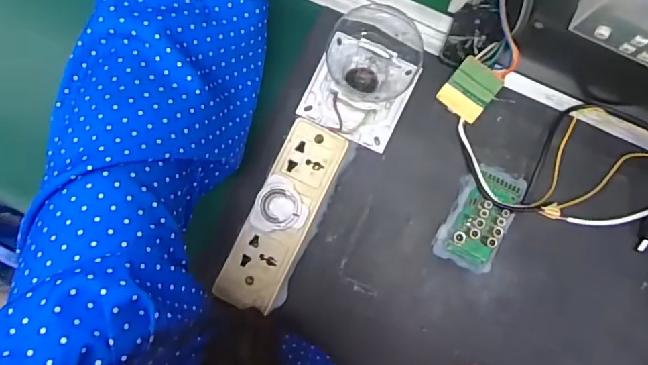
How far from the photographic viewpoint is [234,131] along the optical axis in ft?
1.17

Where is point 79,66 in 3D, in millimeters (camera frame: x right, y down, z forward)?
(-160, -76, 318)

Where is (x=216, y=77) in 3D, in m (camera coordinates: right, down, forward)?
(-0.077, -0.076, 0.353)

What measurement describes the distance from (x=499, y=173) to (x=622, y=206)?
0.11m

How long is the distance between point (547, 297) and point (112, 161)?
380mm

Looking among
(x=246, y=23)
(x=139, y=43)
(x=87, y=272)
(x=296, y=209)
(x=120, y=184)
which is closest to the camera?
(x=87, y=272)

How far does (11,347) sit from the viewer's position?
22.2 centimetres

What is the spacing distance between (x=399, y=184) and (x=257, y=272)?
0.15 metres

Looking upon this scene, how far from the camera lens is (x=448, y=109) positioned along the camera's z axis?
17.85 inches

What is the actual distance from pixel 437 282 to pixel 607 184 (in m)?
0.17

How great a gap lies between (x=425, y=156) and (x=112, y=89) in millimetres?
273

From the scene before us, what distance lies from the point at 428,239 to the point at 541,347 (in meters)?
0.14

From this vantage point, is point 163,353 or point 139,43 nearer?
point 163,353

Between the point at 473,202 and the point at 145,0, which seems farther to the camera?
the point at 473,202

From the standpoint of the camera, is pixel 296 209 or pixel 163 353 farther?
pixel 296 209

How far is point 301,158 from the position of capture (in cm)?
42.9

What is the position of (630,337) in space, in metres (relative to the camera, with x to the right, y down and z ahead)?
(0.269, 0.135, 0.444)

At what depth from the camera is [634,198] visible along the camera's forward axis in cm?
44.8

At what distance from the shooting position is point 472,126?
45.2 cm

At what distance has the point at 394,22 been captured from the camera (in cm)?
39.2

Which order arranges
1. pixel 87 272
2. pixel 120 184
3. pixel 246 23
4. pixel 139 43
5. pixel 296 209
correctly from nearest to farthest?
pixel 87 272 < pixel 120 184 < pixel 139 43 < pixel 246 23 < pixel 296 209

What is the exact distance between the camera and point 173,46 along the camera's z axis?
12.38 inches

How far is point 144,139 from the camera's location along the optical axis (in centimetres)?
29.0
